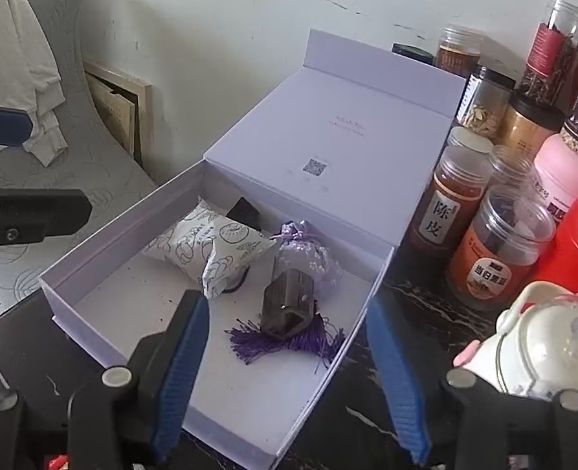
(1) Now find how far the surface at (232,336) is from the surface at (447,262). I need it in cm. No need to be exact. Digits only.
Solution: 26
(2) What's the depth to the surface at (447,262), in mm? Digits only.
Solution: 441
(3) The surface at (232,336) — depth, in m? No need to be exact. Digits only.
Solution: 0.33
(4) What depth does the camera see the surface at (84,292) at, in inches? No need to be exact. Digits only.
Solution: 13
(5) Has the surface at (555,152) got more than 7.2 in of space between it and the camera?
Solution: Yes.
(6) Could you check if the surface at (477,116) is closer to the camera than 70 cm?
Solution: Yes.
